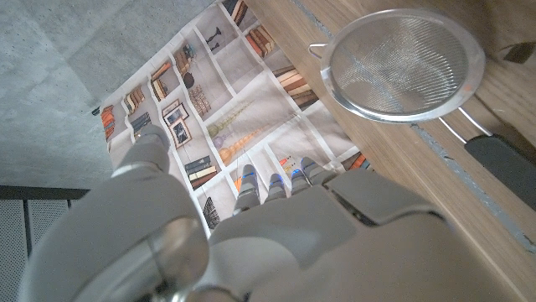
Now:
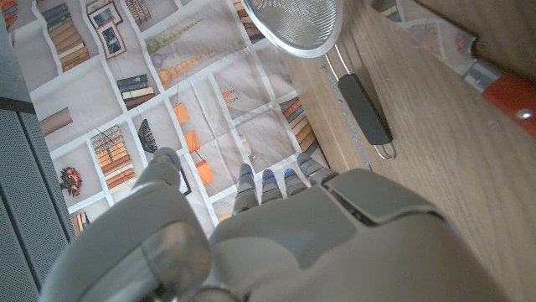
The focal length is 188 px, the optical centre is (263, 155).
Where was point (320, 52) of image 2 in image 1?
[430, 116]
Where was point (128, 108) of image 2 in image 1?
[194, 188]
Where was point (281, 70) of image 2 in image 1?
[336, 128]
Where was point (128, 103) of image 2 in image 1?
[194, 184]
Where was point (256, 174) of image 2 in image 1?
hidden
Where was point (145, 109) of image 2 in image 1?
[209, 187]
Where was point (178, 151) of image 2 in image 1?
hidden
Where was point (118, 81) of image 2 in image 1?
[185, 166]
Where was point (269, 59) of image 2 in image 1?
[321, 121]
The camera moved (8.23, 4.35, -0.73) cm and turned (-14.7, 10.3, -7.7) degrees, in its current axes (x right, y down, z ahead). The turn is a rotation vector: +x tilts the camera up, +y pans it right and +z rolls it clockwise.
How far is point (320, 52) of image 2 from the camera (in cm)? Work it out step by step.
Match in image 1: (430, 116)
Lens distortion: small, but non-square pixels can throw off triangulation
Depth by eye: about 23.2 cm
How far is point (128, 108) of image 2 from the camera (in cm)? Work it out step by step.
Match in image 1: (194, 188)
Lens distortion: small
Without the rotation = (194, 188) rotated by (14.7, -10.3, 7.7) degrees = (152, 127)
Shift in x = 152 - 128 = 24 px
Pixels from centre = 152 - 263 = -111 px
Depth = (focal length * move right - pixels from centre * move ahead) / shift = (188 * 8.23 - (-111) * (-0.73)) / 24 = (1547.24 - 81.03) / 24 = 1466.21 / 24 = 61.1 cm
